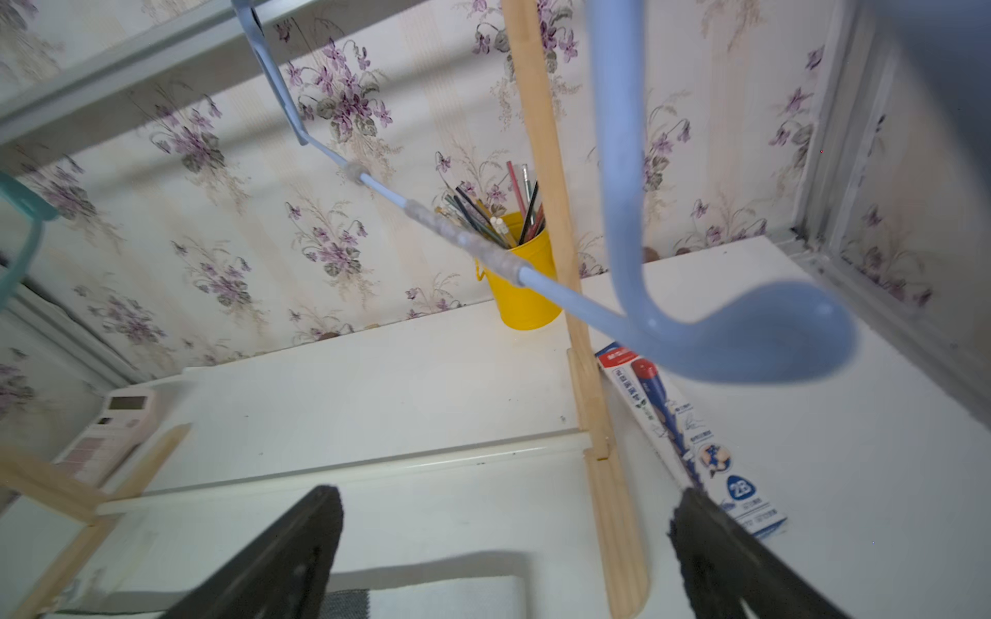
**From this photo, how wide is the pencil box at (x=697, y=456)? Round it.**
2 inches

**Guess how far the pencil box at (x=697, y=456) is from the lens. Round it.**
11 inches

